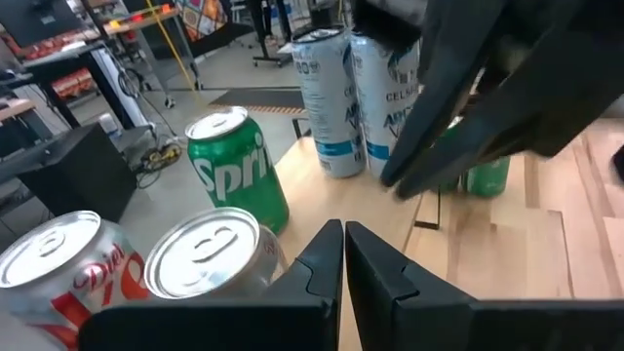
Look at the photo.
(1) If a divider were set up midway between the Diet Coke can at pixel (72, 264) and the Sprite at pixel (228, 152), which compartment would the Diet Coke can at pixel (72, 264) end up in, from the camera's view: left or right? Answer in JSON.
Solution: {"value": "left"}
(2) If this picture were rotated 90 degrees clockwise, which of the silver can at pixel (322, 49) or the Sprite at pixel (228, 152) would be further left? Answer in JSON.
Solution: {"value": "the Sprite"}
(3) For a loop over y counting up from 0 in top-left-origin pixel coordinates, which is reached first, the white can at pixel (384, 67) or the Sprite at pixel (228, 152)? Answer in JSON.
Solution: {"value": "the white can"}
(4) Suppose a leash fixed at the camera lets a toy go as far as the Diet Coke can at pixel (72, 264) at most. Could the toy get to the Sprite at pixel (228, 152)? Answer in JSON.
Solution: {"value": "no"}
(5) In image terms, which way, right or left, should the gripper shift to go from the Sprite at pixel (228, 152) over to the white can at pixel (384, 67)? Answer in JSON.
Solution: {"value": "right"}
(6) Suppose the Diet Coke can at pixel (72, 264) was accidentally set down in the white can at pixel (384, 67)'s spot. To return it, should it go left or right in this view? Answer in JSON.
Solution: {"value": "left"}
